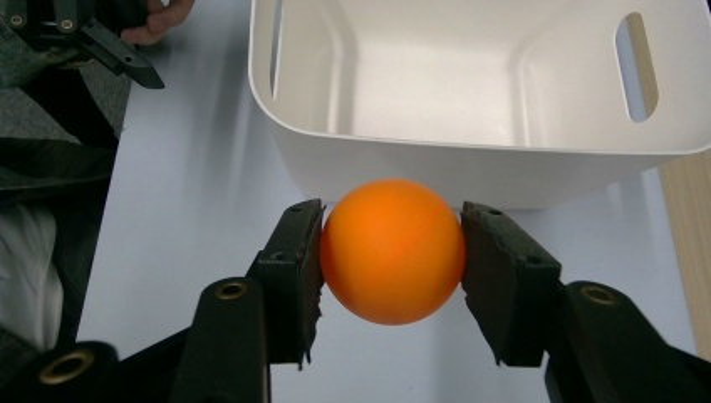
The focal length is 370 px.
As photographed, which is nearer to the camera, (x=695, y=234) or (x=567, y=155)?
(x=567, y=155)

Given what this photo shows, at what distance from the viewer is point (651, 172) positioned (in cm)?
35.3

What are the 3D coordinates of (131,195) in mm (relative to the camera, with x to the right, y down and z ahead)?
(-190, -5, 309)

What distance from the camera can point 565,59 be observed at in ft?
1.068

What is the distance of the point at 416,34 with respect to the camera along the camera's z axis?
0.350m

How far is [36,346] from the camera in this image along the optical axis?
367 mm

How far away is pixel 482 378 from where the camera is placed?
0.291 meters

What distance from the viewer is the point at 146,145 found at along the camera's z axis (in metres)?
0.321

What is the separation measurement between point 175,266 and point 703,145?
0.357m

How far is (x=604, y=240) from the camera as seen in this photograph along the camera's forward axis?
0.330m

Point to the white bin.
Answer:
(470, 146)

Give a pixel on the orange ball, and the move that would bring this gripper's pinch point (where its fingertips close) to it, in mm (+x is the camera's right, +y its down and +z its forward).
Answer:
(389, 251), offset (-2, 3, -42)

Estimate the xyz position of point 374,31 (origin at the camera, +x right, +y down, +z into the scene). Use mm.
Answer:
(19, -163, 348)

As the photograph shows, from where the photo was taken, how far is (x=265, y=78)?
20.7 centimetres

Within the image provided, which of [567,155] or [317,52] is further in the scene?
[317,52]

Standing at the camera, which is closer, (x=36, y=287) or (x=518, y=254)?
(x=518, y=254)

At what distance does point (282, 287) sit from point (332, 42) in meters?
0.329

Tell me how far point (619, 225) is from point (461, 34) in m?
0.232

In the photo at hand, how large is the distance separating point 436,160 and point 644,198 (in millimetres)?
272
